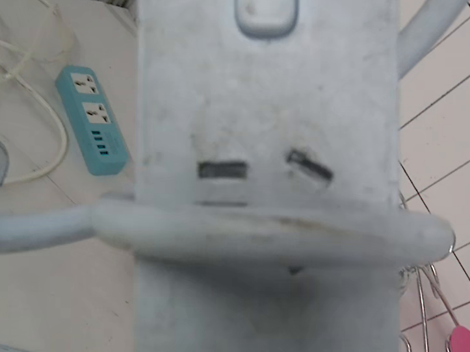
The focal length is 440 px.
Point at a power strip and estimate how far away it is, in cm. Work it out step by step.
Position in the image: (81, 92)
Opposite edges: (71, 66), (113, 174)
Size in pixels = √((113 - 71)² + (174 - 66)²) = 116 px
Actual size ≈ 16.3 cm
Depth = focal length · actual size / size in pixels = 440 · 16.3 / 116 = 61.8 cm
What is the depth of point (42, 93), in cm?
61.1
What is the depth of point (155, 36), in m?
0.080
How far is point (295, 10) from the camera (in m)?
0.079
